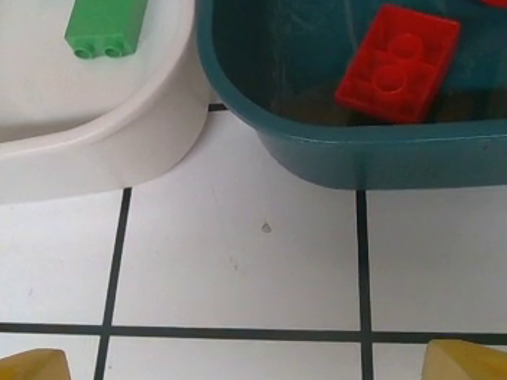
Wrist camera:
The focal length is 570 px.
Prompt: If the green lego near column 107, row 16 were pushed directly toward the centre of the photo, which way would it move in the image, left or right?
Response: right

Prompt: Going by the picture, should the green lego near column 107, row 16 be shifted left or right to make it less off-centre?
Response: right

